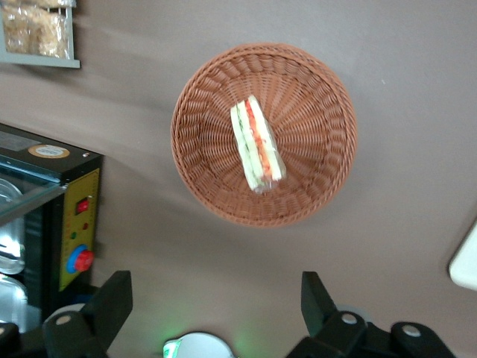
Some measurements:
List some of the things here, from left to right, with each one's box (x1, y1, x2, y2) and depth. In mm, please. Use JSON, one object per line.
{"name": "clear plastic container", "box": [0, 179, 25, 274], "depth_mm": 514}
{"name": "black yellow machine", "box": [0, 124, 102, 332], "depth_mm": 431}
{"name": "plastic wrapped bread", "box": [1, 4, 69, 58], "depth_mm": 442}
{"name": "brown wicker basket", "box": [171, 43, 356, 227], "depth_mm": 467}
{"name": "wrapped sandwich", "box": [230, 95, 286, 193], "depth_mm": 403}

